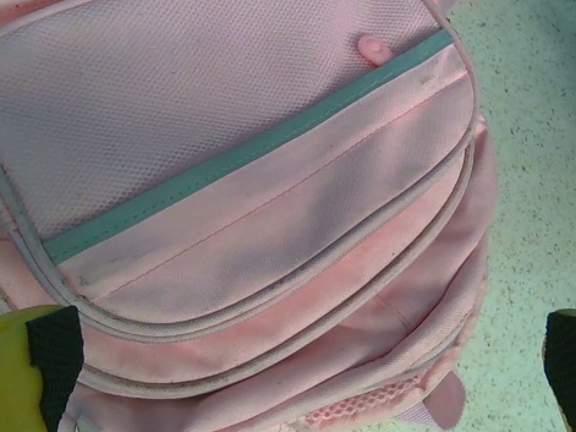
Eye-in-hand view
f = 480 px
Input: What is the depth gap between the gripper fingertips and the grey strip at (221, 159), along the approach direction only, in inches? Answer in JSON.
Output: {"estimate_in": 4.4}
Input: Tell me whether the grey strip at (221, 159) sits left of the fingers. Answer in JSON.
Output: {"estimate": true}
